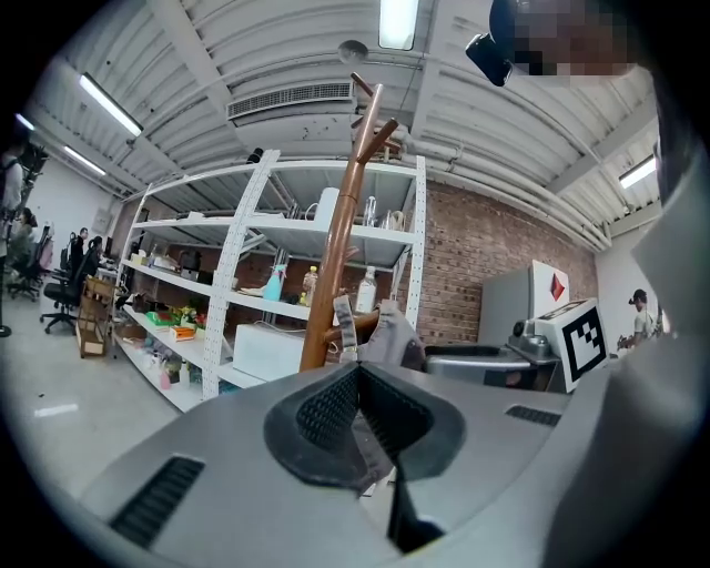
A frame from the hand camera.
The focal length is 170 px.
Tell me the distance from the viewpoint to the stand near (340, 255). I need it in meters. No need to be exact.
around 0.2 metres
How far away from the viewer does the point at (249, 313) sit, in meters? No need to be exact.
around 1.4 metres
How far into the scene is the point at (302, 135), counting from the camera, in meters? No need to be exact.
around 1.3 metres
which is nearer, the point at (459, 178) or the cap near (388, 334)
the cap near (388, 334)
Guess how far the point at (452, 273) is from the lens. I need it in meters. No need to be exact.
around 1.4 metres
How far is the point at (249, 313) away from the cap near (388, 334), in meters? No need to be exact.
around 1.6 metres
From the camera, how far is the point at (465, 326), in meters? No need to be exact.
around 1.3 metres
